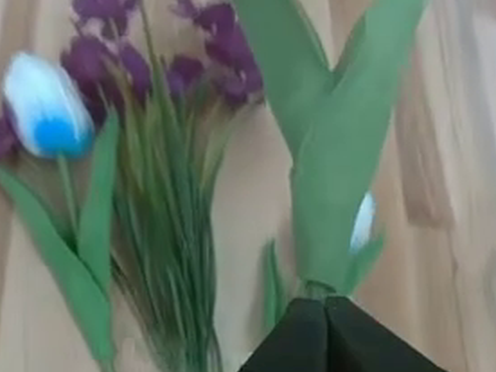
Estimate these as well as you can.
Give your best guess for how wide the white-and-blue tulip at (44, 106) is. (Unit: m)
about 0.032 m

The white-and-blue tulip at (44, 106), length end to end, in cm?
about 5.0 cm

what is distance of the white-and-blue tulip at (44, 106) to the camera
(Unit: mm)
about 251 mm

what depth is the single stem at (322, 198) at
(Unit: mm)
about 117 mm

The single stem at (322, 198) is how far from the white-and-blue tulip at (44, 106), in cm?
about 17.7 cm

